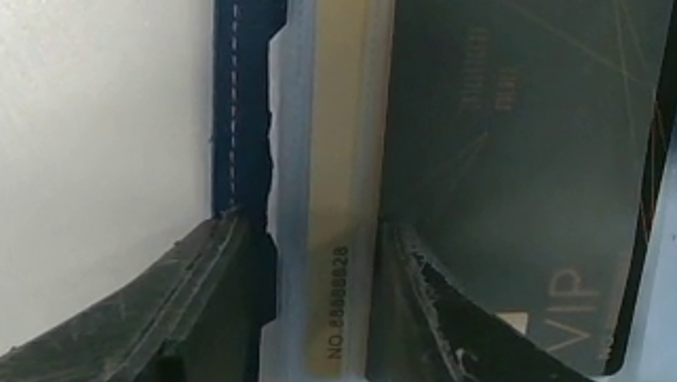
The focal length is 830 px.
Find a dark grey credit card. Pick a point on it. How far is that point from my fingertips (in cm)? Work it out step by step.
Where the fingertips would meet: at (310, 233), depth ≈ 15.0 cm
Dark grey credit card: at (534, 81), depth ≈ 14.5 cm
Ahead = object depth - fingertip depth = 14.5 - 15.0 = -0.5 cm
Right of the fingertips ≈ 3.9 cm
Down from the fingertips ≈ -2.7 cm
Straight-line distance = sqrt(ahead^2 + right^2 + down^2) = sqrt((-0.5)^2 + 3.9^2 + (-2.7)^2) = 4.8 cm
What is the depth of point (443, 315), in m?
0.10
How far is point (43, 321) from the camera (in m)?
0.16
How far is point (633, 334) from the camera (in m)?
0.17
